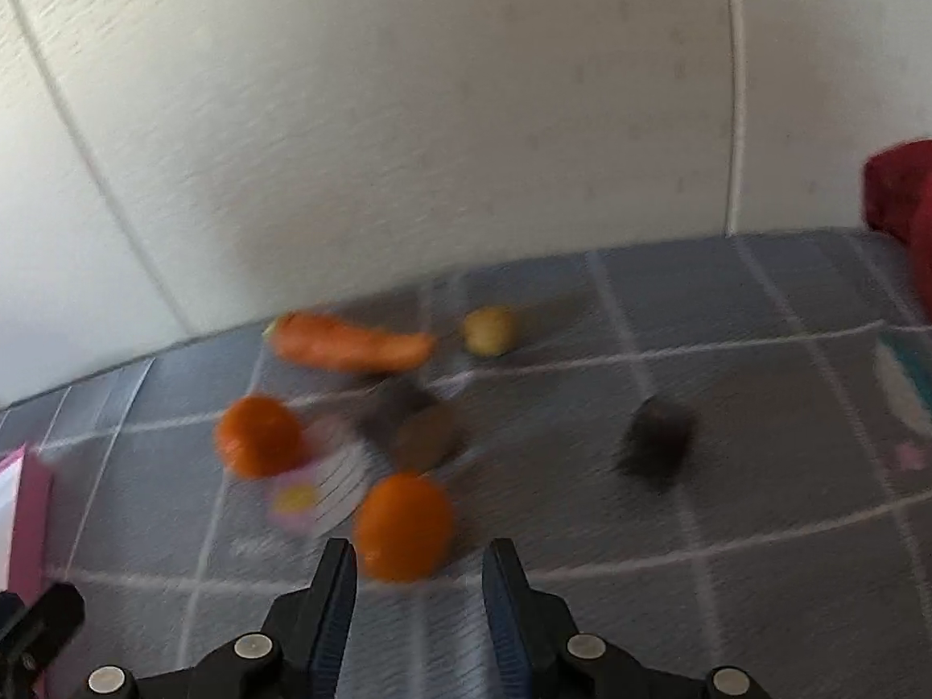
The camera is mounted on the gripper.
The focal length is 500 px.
Distance of the carrot from the lens?
Roughly 10.3 in.
What's the actual width across the small yellow fruit near (489, 332)?
Roughly 1.1 in.
Give your best guess for how wide the orange near (404, 525) is.
Roughly 1.4 in.
Report the point-to-point distance between the small yellow fruit near (489, 332) and the carrot near (310, 340).
Roughly 3.8 in.
How far off is the small yellow fruit near (489, 332) from whoever took this picture?
Roughly 9.4 in.
